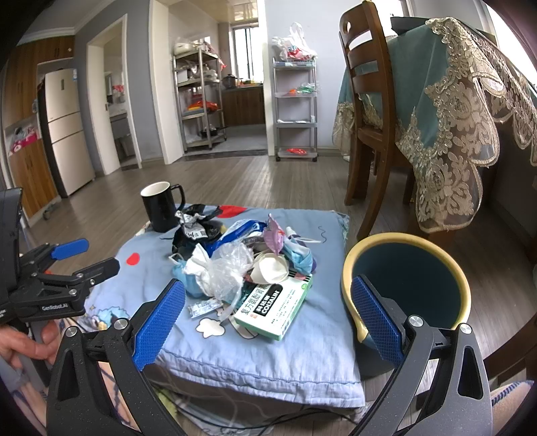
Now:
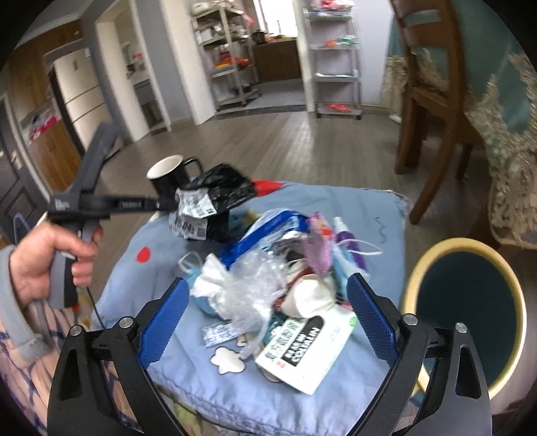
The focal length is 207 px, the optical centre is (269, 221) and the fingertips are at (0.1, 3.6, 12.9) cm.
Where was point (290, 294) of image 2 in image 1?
[256, 266]
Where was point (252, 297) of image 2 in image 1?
[230, 268]
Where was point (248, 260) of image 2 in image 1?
[225, 247]
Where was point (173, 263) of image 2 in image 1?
[160, 264]
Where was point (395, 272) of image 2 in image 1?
[335, 260]
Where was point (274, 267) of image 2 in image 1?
[245, 248]
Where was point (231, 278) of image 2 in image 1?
[213, 260]
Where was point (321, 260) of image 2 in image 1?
[275, 240]
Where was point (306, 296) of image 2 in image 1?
[268, 268]
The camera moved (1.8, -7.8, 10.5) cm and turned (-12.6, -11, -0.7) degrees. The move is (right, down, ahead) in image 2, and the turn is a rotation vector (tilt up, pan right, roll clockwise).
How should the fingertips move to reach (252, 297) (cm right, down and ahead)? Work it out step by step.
In image 1: (230, 268)
Lens distortion: small
Corrected for the turn = (230, 268) rotated by (12.6, 11, 0.7) degrees = (271, 221)
Shift in y = 221 - 297 = -76 px
Pixels from centre = 221 - 221 = 0 px
Depth = (focal length * move down - pixels from centre * move ahead) / shift = (207 * (-7.8) - 0 * 10.5) / (-76) = (-1614.6 - 0) / (-76) = -1614.6 / (-76) = 21.2 cm
Right of the camera ~ -1.8 cm
Down from the camera ~ 8.2 cm
Offset = (right, down, depth) - fingertips = (-1.8, 8.2, 21.2) - (0.1, 3.6, 12.9) = (-1.9, 4.6, 8.3) cm
Between the fingers? no
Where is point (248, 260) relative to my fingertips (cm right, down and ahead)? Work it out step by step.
In image 1: (225, 247)
Lens distortion: small
Corrected for the turn = (225, 247) rotated by (12.6, 11, 0.7) degrees = (266, 201)
Shift in y = 201 - 260 = -59 px
Pixels from centre = 201 - 221 = -20 px
Depth = (focal length * move down - pixels from centre * move ahead) / shift = (207 * (-7.8) - (-20) * 10.5) / (-59) = (-1614.6 - (-210)) / (-59) = -1404.6 / (-59) = 23.8 cm
Right of the camera = (x - centre x) * depth / focal length = (248 - 269) * 23.8 / 207 = -2.4 cm
Down from the camera = (y - centre y) * depth / focal length = (260 - 221) * 23.8 / 207 = 4.5 cm
Offset = (right, down, depth) - fingertips = (-2.4, 4.5, 23.8) - (0.1, 3.6, 12.9) = (-2.5, 0.9, 10.9) cm
Between the fingers? no
